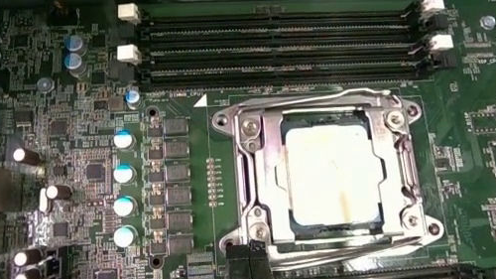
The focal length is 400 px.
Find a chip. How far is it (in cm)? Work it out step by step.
Pixel: (176, 148)
Opposite edges: (164, 149), (188, 149)
Apparent span = 188 - 164 = 24 px
Actual span ≈ 1.1 cm
Depth = focal length * actual span / apparent span = 400 * 1.1 / 24 = 18.3 cm
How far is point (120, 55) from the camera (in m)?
0.172
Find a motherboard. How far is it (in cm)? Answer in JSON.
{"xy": [358, 135], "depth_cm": 18.0}
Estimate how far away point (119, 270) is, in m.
0.167
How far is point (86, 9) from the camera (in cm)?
19.6
